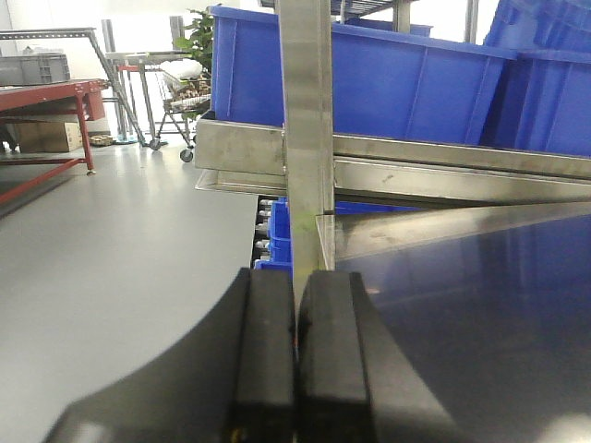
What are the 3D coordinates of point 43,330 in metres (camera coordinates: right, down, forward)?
(-0.828, 0.447, 1.582)

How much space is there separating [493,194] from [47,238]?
229.9 cm

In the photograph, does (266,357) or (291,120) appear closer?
(266,357)

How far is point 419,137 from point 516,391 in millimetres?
506

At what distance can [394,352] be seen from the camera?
8.4cm

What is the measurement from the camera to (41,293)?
5.961 feet

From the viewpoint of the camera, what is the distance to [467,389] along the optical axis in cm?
27.9

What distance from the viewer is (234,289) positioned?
0.105 m

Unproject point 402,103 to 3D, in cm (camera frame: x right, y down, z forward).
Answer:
(18.2, -15.1, 70.8)

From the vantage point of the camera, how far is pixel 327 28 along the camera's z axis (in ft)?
1.746

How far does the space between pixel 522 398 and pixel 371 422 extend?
0.255 meters

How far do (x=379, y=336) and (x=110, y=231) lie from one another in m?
2.509

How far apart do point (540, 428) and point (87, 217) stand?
2705mm

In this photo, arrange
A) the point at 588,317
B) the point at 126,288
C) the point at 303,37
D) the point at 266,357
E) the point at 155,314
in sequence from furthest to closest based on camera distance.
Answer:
the point at 126,288 > the point at 155,314 > the point at 303,37 > the point at 588,317 > the point at 266,357

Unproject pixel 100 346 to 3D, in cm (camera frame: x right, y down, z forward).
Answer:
(-59.7, 47.1, 148.6)

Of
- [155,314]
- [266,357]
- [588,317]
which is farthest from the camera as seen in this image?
[155,314]

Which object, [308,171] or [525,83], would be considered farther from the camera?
[525,83]

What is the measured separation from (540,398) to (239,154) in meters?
0.454

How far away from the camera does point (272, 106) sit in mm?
687

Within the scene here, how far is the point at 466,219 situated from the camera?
0.576 m

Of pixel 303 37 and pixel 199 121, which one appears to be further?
pixel 199 121

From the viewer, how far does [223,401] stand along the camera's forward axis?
6.8 centimetres

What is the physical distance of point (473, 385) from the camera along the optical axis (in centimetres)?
28.3
